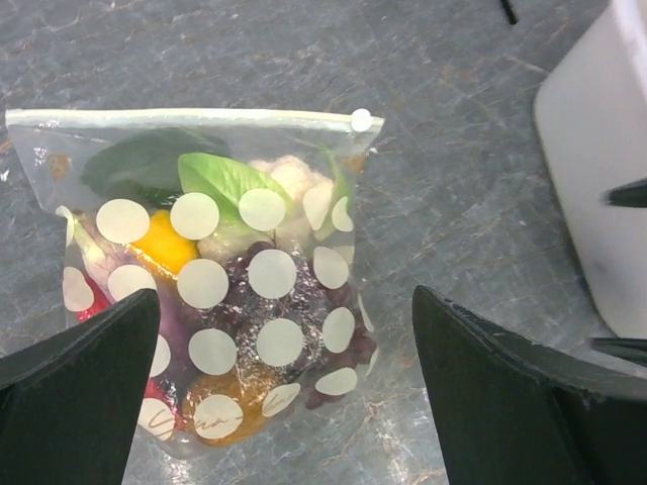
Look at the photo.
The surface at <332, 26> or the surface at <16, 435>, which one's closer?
The surface at <16, 435> is closer to the camera.
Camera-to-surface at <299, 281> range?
26.3 cm or so.
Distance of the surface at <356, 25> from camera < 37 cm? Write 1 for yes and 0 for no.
0
